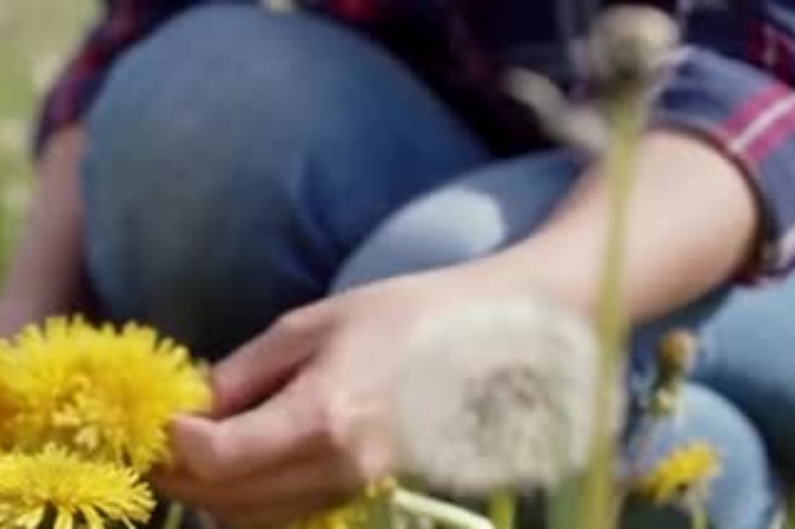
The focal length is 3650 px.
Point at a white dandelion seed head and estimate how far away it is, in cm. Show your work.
Pixel: (498, 398)
Opposite edges: (396, 445), (597, 351)
Size in pixels = sqrt((597 - 396)^2 + (445 - 351)^2) = 222 px
Physical size ≈ 5.4 cm
Distance = focal length * physical size / size in pixels = 3650 * 5.4 / 222 = 88.8 cm
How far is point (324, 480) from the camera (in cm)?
126.9
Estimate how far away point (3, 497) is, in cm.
108.6
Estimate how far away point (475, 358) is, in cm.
88.8
